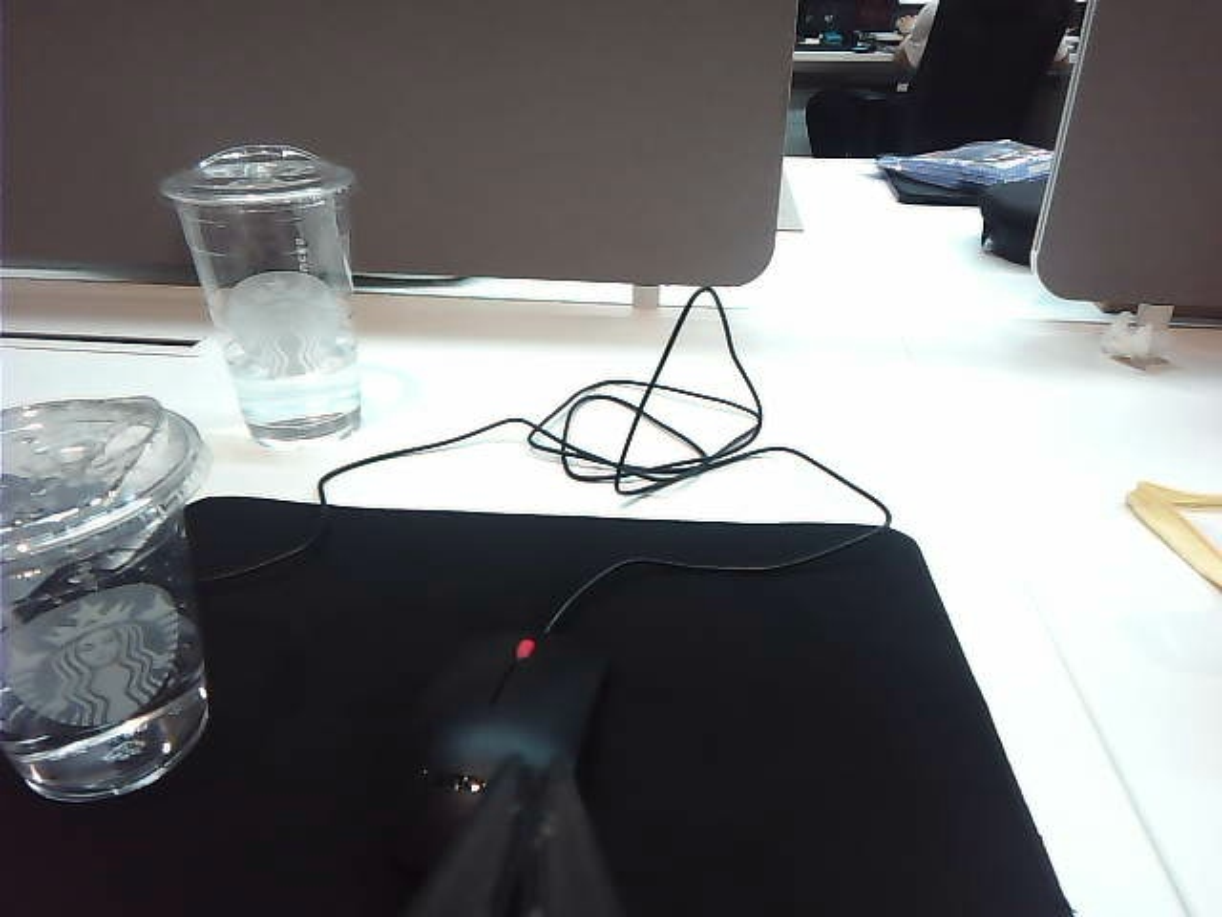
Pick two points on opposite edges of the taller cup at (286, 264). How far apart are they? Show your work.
Actual size ~ 16.6 cm
Opposite edges: (244, 147), (347, 433)
Size in the image = sqrt((347 - 244)**2 + (433 - 147)**2) = 304 px
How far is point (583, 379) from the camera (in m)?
0.598
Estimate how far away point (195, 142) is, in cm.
69.6
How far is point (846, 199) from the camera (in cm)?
111.0
